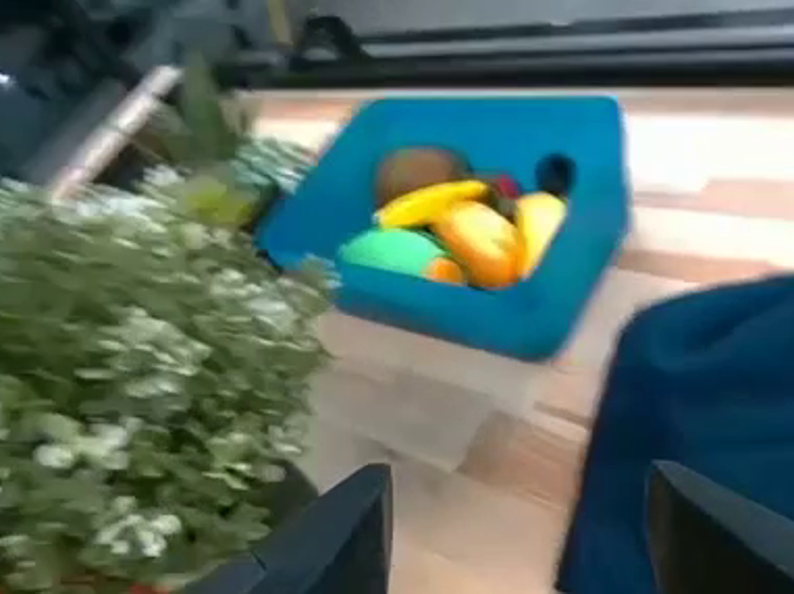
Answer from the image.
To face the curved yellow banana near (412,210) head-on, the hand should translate 4.1 cm to the left and 0.8 cm up.
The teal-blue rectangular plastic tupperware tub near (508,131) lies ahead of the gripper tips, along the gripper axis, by 30.6 cm.
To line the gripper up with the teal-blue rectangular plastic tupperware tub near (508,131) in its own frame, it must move 5.1 cm up.
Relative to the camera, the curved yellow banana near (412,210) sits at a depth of 38.7 cm.
